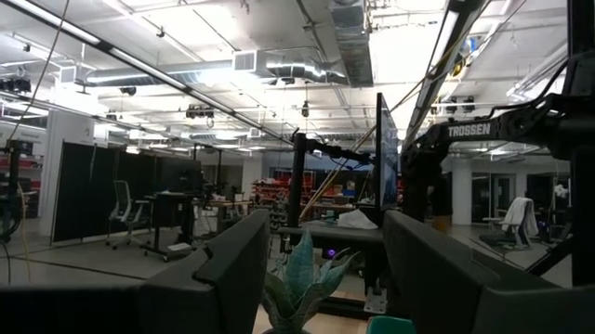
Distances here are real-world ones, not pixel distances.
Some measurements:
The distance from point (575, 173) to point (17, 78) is 588 cm.
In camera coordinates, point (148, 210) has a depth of 435 cm.
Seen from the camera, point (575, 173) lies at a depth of 60 cm.
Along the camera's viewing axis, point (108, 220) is 428 cm out.
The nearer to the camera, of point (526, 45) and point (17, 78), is point (526, 45).
